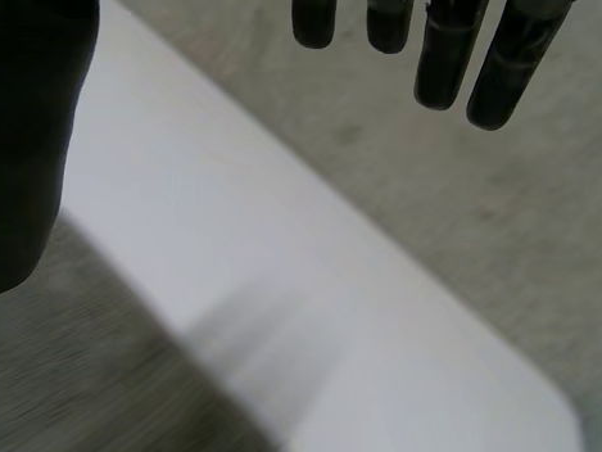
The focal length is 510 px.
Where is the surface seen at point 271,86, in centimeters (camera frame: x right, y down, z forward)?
(-4.0, -19.0, 69.3)

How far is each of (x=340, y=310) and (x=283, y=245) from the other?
86 millimetres

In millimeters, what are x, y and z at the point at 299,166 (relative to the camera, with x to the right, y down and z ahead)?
(-2, -80, 680)

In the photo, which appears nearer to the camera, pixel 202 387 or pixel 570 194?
pixel 202 387

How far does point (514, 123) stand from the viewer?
0.587 meters

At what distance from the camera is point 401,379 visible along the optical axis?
0.464 meters

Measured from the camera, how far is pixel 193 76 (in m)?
0.698

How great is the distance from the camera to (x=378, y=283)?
567mm

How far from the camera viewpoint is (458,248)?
64.9 centimetres

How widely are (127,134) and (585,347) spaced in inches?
23.05

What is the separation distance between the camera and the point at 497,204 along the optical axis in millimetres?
617

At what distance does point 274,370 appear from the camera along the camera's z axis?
0.384 m

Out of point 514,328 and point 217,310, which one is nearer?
point 217,310

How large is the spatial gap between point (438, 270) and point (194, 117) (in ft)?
1.199

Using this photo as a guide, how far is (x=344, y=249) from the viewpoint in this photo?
22.83 inches

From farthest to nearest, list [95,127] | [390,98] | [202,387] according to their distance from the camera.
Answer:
1. [390,98]
2. [95,127]
3. [202,387]

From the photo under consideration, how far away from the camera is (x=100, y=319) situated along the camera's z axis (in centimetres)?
31.2

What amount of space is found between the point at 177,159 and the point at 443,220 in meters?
0.340

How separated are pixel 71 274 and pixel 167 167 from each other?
194 mm

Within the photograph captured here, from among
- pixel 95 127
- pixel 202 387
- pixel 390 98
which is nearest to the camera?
pixel 202 387

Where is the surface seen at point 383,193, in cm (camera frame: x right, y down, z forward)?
(10.8, -4.3, 67.0)

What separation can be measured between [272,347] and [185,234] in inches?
4.83
